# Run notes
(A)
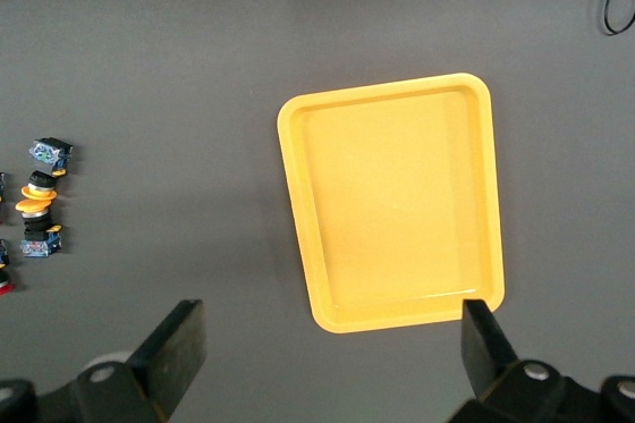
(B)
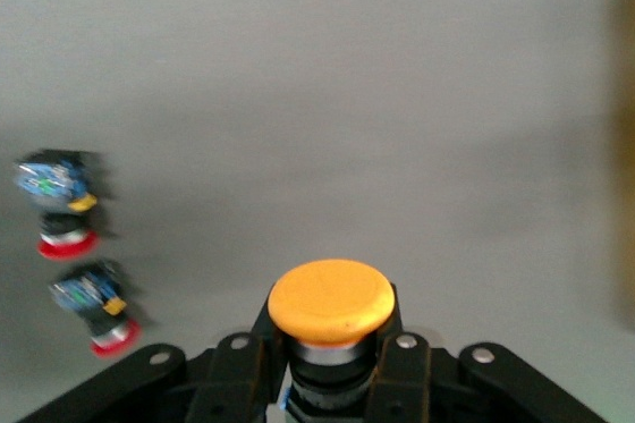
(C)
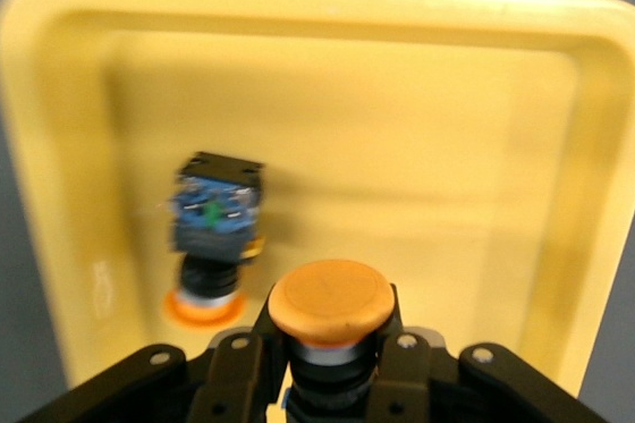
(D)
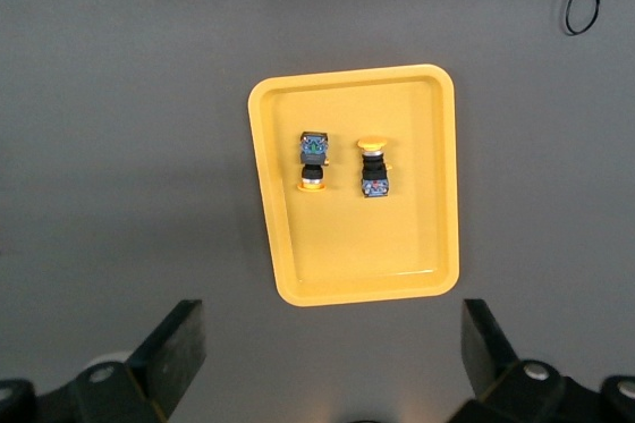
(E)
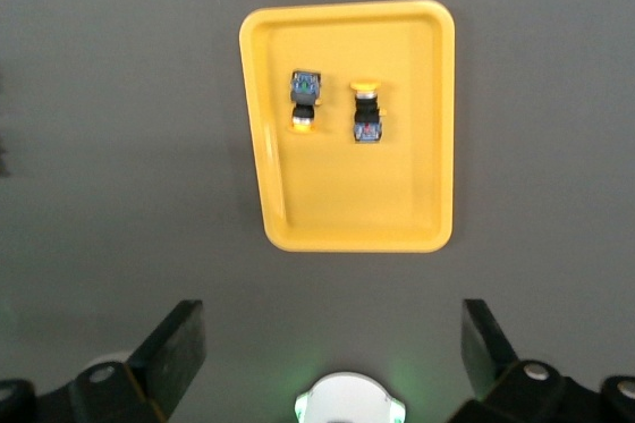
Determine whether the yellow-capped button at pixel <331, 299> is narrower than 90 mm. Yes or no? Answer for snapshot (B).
yes
